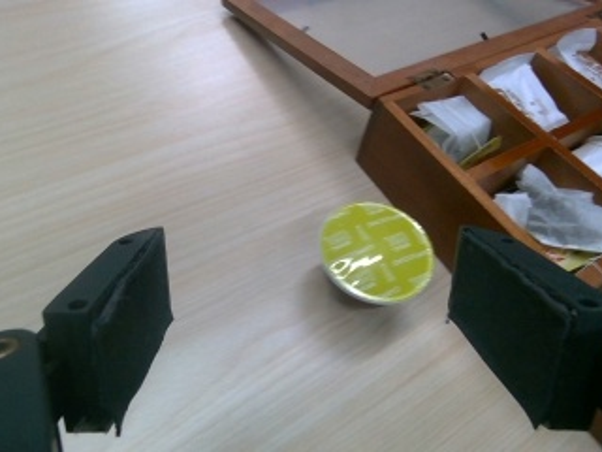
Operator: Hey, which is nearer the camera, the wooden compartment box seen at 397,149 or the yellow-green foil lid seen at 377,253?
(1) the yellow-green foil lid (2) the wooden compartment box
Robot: 1
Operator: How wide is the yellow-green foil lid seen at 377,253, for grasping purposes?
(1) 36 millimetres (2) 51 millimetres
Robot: 2
